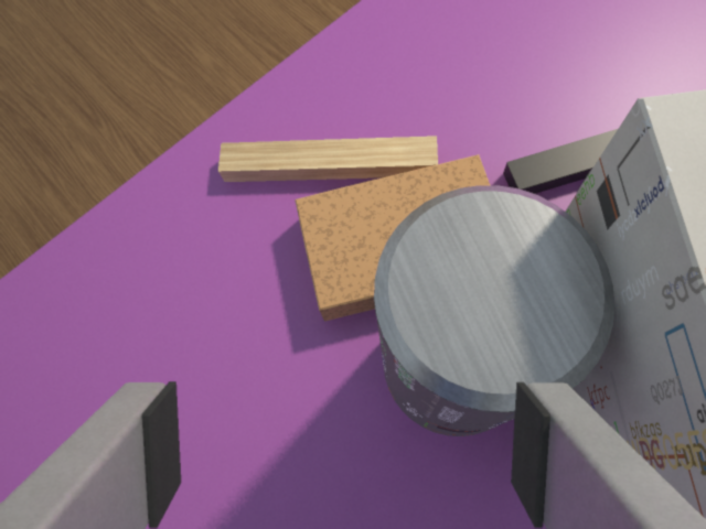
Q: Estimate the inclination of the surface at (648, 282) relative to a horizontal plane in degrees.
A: 90°
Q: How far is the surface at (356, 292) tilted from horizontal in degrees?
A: 1°
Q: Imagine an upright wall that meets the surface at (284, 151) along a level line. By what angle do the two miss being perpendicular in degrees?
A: 0°
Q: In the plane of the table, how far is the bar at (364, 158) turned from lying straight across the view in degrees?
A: 1°
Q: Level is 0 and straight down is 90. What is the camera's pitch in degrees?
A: 70°
